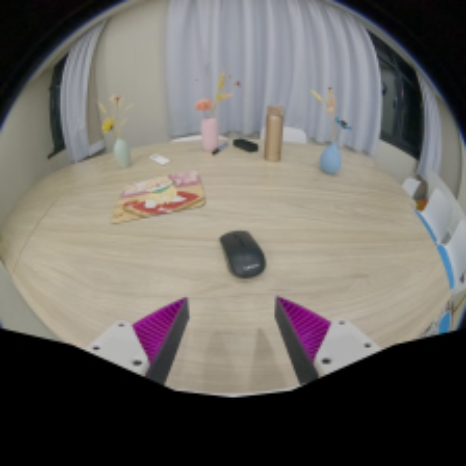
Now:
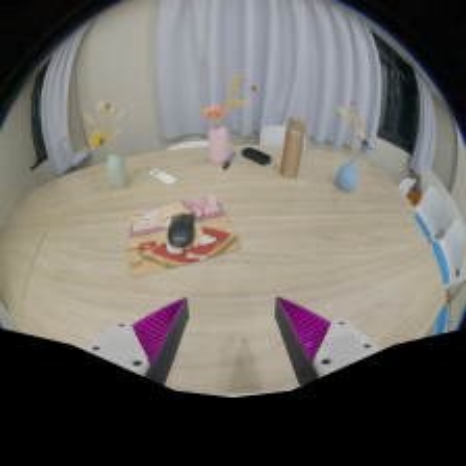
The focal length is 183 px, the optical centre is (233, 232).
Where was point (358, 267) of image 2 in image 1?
[329, 233]
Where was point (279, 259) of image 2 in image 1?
[239, 215]
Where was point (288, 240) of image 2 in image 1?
[252, 203]
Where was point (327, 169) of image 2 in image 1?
[316, 158]
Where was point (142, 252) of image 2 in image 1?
[125, 208]
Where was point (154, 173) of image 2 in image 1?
[153, 157]
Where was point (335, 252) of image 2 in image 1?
[303, 217]
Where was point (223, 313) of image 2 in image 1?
[172, 251]
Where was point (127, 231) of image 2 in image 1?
[119, 195]
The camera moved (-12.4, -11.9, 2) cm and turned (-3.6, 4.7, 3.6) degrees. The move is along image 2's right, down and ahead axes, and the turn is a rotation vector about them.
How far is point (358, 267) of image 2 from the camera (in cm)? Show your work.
Same point in image 1: (329, 233)
Lens distortion: too large to triangulate
Depth ≈ 36.2 cm
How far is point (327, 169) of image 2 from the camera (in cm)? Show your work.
Same point in image 1: (316, 158)
Lens distortion: too large to triangulate
Depth ≈ 68.8 cm
